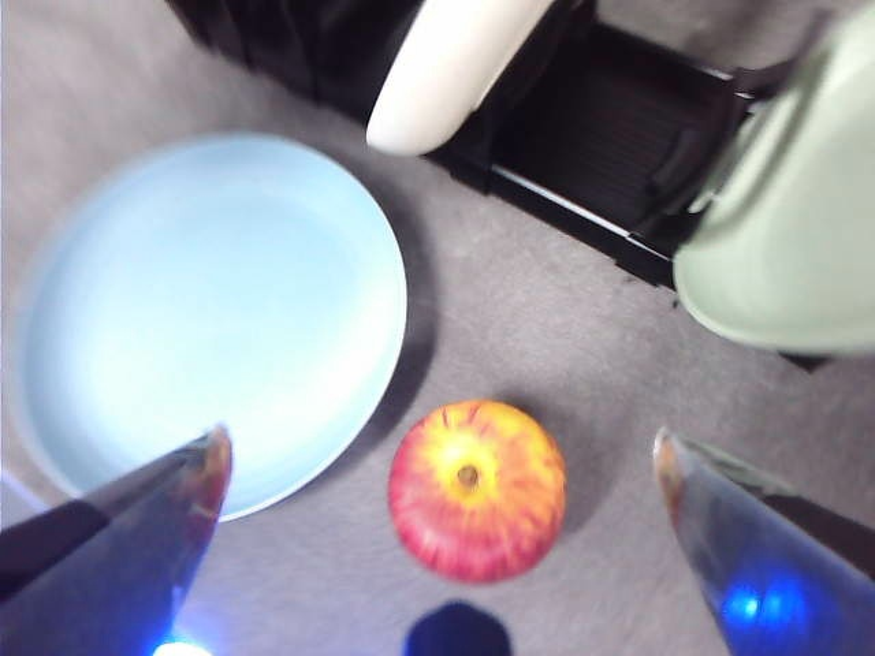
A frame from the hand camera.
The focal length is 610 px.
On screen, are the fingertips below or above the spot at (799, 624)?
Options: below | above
above
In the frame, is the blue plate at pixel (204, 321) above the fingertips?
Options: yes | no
yes
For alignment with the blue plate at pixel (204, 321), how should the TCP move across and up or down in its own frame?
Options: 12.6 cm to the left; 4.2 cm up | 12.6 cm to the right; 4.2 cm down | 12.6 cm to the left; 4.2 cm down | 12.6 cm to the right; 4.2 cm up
12.6 cm to the left; 4.2 cm down
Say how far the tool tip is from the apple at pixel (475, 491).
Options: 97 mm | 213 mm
97 mm
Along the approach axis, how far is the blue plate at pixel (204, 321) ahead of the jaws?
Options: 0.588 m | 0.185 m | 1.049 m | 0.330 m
0.185 m
